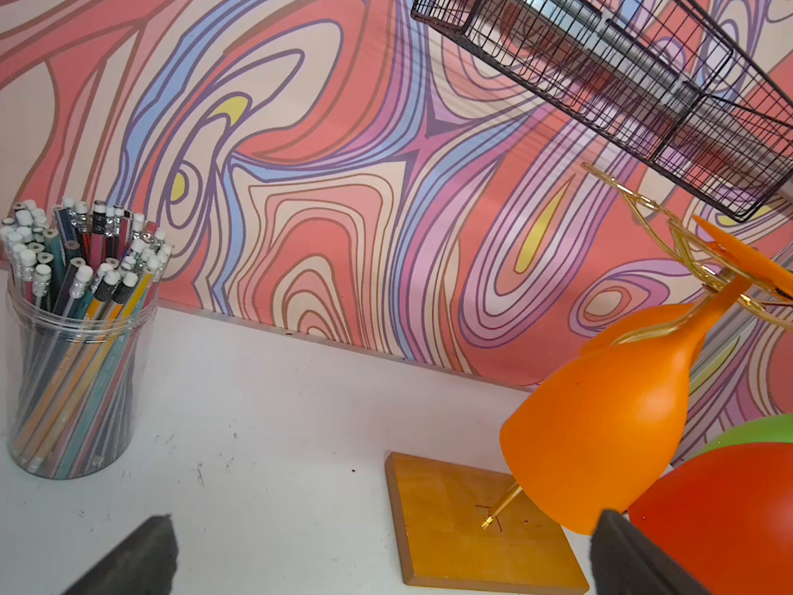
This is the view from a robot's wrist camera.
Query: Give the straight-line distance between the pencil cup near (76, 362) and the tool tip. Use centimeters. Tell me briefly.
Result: Measured from the fingertips, the pencil cup near (76, 362) is 25.9cm away.
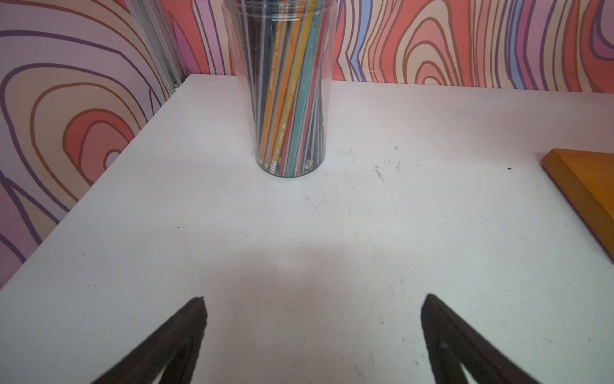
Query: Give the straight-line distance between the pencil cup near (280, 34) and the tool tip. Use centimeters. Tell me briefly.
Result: Measured from the fingertips, the pencil cup near (280, 34) is 15.5cm away.
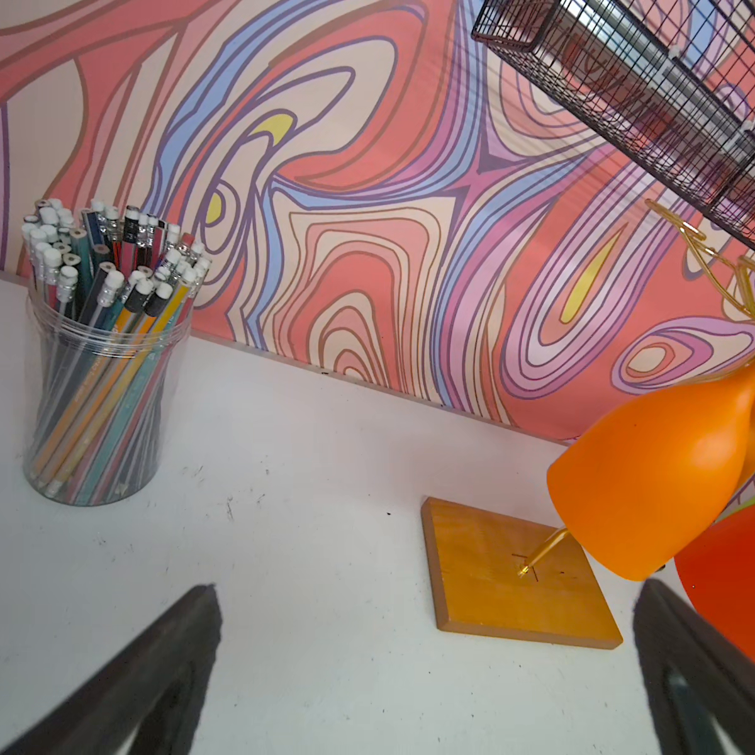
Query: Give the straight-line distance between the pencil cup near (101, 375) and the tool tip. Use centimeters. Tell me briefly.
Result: Measured from the fingertips, the pencil cup near (101, 375) is 25.0cm away.
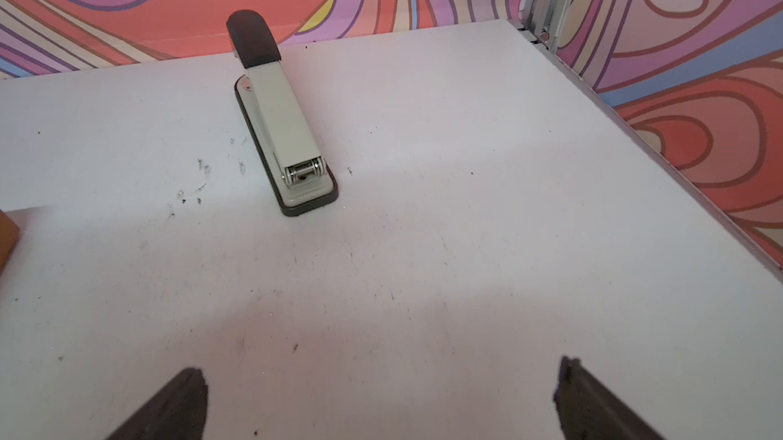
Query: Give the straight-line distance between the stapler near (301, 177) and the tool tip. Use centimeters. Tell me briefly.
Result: Measured from the fingertips, the stapler near (301, 177) is 14.3cm away.
